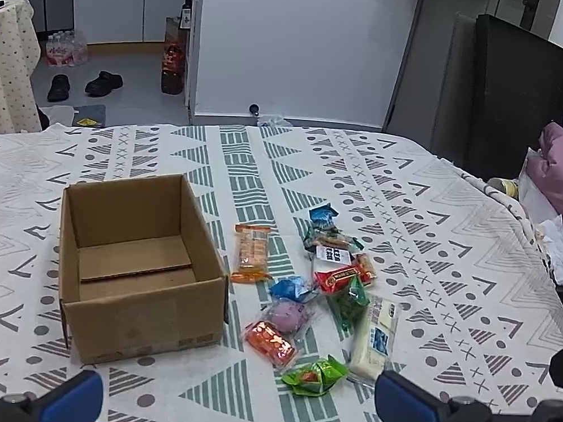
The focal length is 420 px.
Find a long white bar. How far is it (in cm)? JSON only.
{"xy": [374, 342], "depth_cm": 44.0}
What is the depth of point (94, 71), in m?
2.249
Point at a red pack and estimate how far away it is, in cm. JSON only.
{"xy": [271, 342], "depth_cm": 43.9}
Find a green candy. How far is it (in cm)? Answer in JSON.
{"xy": [313, 376], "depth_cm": 41.3}
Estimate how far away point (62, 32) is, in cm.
227.5
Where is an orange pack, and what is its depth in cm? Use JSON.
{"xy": [250, 252], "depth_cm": 53.9}
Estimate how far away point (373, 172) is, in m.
0.759
